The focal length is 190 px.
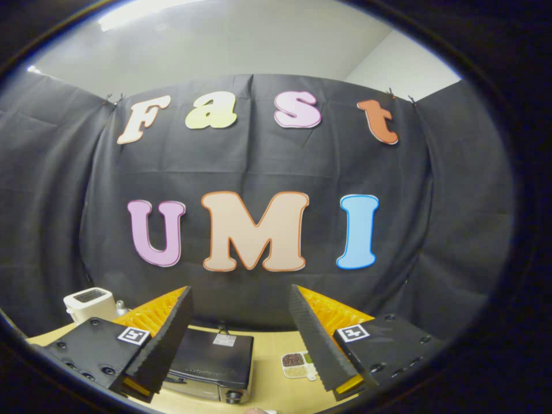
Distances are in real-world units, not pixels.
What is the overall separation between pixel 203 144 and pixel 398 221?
873 millimetres

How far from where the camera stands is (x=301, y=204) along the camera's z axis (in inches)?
26.19

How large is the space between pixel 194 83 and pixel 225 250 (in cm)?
93.0

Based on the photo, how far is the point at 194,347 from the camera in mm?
292

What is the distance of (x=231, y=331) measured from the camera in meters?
0.614

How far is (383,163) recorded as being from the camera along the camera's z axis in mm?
692

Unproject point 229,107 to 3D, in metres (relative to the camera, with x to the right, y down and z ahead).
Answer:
(-0.179, -0.494, 0.684)

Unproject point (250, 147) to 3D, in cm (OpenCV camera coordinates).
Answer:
(-9.0, -26.0, 67.9)

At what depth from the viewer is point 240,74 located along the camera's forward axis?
697mm

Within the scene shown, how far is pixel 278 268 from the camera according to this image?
649 mm

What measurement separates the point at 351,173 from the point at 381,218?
0.237m

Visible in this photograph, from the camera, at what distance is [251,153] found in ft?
2.225

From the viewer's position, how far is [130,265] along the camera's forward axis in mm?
632

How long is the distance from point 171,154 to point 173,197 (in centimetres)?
21.3

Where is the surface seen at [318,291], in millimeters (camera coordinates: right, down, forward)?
(177, 363, 644)

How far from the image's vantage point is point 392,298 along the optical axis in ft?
2.148

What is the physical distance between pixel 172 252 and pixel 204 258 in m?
0.144

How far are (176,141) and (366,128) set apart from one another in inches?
32.41
